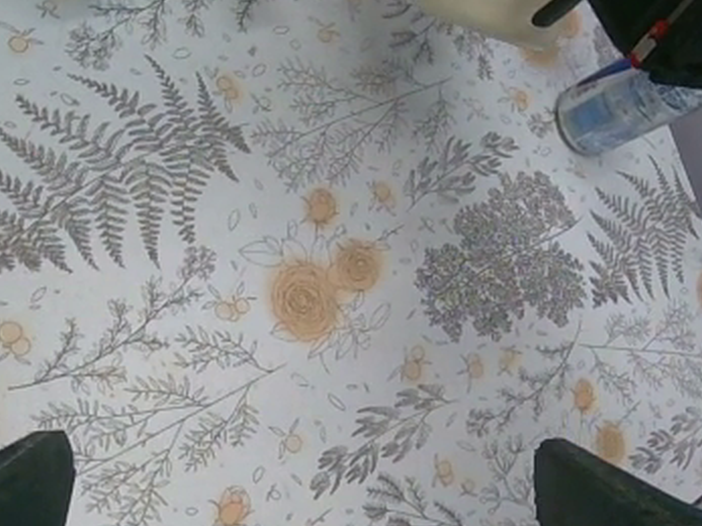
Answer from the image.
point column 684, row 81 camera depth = 34.7cm
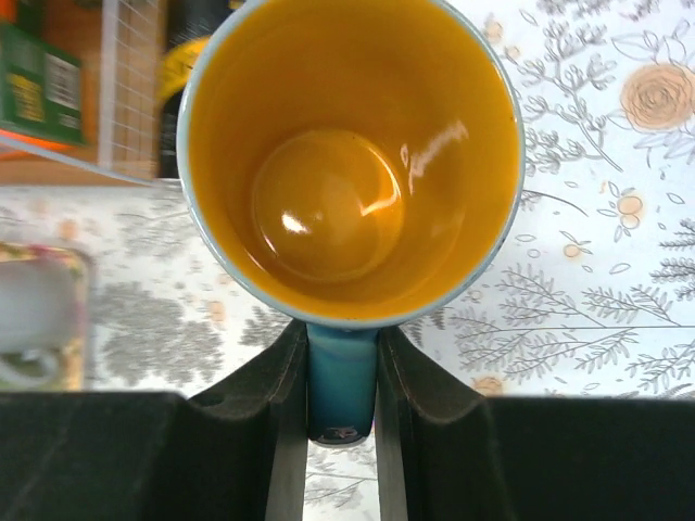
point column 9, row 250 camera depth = 38.3cm
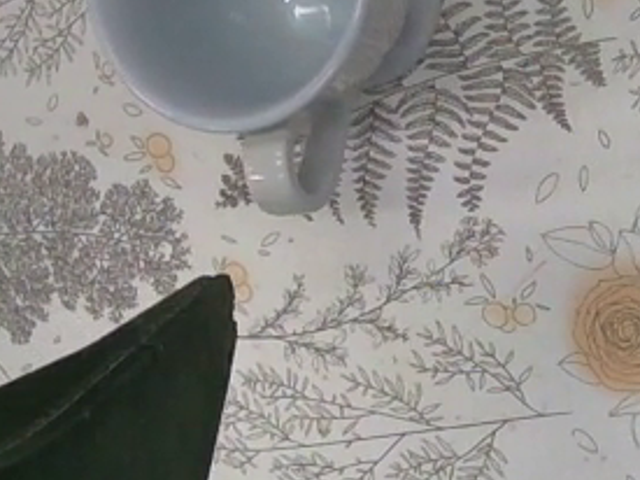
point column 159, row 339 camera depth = 11.7cm
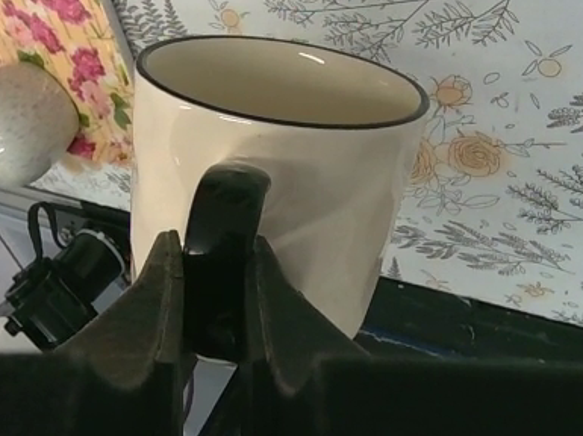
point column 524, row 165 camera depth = 31.1cm
